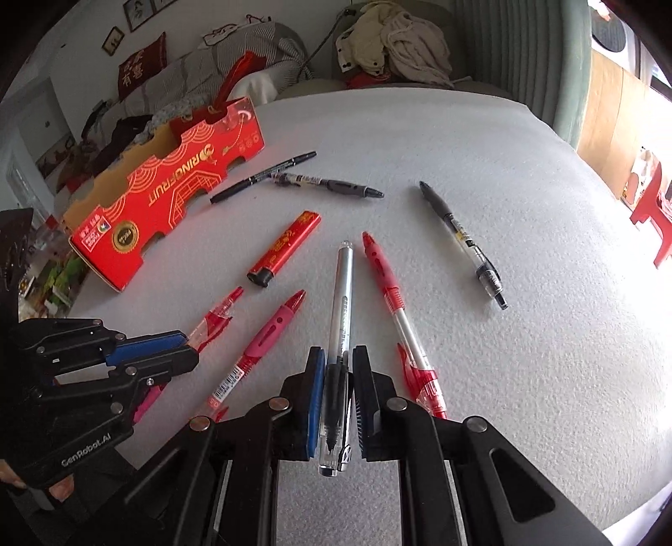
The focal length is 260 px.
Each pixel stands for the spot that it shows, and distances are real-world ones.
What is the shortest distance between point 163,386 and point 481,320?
218 mm

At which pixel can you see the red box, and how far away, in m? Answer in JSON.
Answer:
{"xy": [169, 198], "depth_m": 0.233}

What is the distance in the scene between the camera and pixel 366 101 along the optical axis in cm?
42.7

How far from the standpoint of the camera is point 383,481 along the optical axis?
10.0cm

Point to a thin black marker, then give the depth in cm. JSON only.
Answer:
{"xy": [243, 185], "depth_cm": 26.7}

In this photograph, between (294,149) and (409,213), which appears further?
(294,149)

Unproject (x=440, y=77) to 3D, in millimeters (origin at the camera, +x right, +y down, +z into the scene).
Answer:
(447, -923, 785)

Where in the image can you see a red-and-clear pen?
(399, 323)

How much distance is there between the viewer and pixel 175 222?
10.01 inches

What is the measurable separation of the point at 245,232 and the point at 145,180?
132mm

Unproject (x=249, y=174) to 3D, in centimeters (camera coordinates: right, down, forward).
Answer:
(-11.3, -14.4, 29.4)

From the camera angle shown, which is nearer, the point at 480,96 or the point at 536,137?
the point at 536,137

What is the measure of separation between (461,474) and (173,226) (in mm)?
329

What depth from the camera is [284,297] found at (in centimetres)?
17.4

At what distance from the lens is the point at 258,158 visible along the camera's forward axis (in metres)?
0.323

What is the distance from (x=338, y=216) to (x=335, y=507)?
208 mm

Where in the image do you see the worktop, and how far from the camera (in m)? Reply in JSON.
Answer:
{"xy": [483, 137], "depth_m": 0.284}

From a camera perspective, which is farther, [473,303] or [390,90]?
[390,90]

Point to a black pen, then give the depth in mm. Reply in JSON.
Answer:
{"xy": [462, 239], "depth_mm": 171}

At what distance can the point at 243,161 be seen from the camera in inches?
12.78

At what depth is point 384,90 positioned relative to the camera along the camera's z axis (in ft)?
1.523

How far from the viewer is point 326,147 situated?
30.6 centimetres

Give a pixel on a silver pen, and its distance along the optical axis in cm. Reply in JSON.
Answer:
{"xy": [343, 310], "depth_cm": 13.3}
